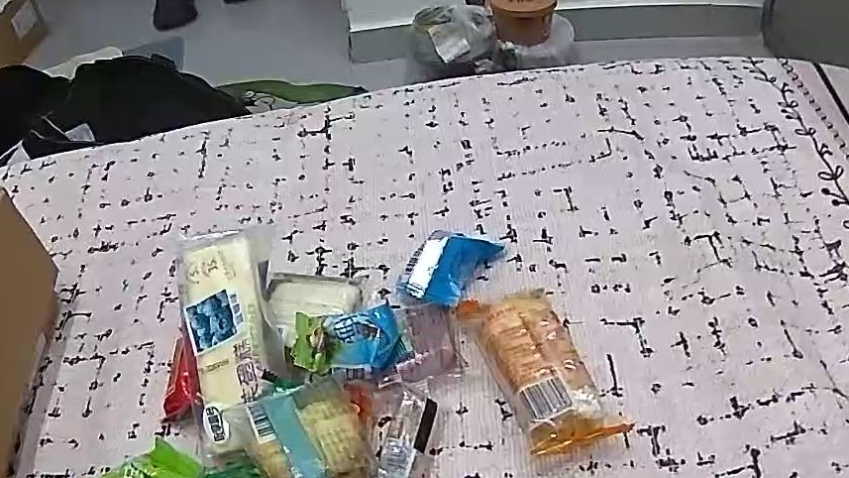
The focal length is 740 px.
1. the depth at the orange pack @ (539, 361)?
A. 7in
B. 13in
B
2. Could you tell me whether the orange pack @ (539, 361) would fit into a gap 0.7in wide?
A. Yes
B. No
B
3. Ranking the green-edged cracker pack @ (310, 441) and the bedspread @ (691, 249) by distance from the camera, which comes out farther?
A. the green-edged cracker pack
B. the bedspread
B
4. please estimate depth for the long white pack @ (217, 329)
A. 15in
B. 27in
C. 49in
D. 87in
A
